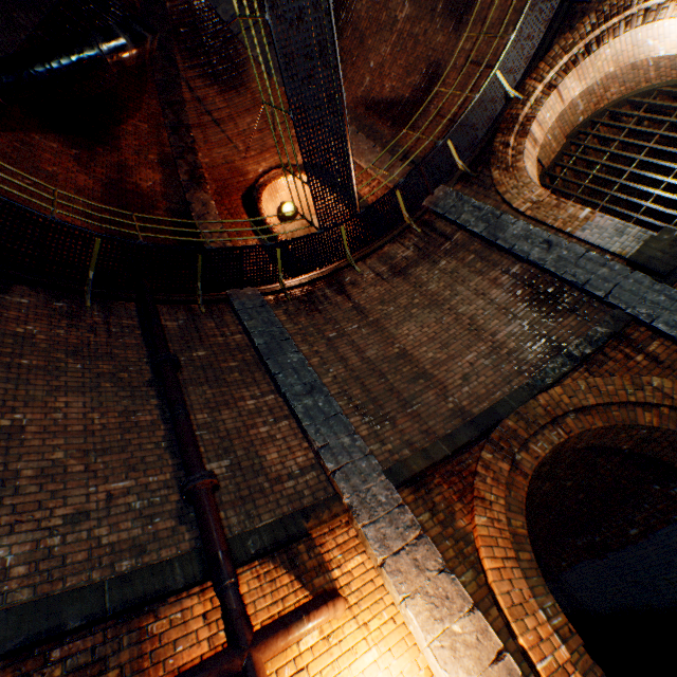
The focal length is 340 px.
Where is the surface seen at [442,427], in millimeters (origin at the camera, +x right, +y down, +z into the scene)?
(1622, 1391, 5270)

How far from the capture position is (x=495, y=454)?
15.7 ft

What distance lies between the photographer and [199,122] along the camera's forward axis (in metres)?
9.97

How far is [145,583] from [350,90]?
1233cm

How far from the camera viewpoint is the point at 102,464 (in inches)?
144

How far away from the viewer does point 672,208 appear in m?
13.1

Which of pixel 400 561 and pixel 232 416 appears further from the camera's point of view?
pixel 232 416

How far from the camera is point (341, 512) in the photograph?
160 inches

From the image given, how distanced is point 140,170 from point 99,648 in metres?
9.78

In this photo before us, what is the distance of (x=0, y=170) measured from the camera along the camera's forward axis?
6.52 meters

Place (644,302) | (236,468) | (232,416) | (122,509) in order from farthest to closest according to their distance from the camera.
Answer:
1. (644,302)
2. (232,416)
3. (236,468)
4. (122,509)

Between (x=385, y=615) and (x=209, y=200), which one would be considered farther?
(x=209, y=200)

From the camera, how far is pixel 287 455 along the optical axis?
466 centimetres

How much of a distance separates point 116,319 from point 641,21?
1093 cm

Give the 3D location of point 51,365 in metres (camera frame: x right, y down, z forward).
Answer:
(-3.69, 0.35, 4.34)

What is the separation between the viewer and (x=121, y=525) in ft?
10.8

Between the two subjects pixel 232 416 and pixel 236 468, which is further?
pixel 232 416

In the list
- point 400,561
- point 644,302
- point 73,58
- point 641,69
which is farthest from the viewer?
point 641,69

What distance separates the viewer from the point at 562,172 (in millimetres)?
9609

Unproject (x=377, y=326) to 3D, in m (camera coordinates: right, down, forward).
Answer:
(0.79, -0.25, 6.97)

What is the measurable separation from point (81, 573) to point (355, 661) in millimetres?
2528

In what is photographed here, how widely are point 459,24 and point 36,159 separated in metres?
10.7

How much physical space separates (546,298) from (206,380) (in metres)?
6.19
